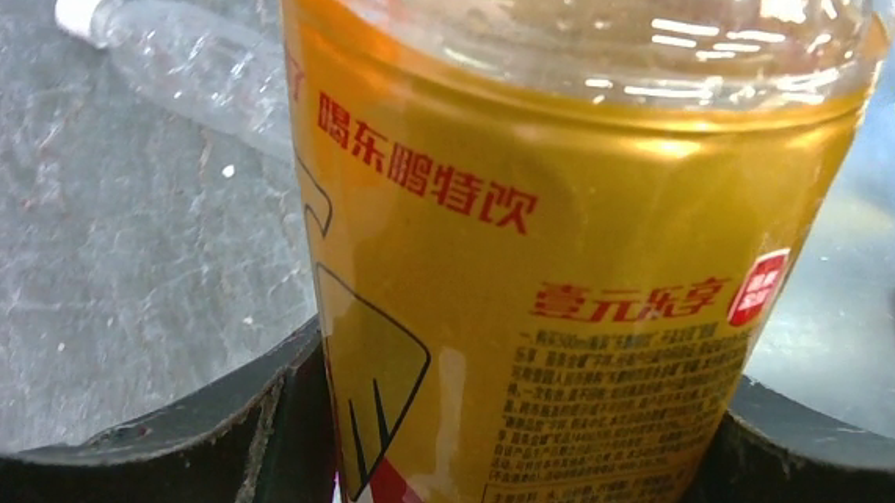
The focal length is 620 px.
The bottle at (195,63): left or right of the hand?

left

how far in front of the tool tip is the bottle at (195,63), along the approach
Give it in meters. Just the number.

0.232

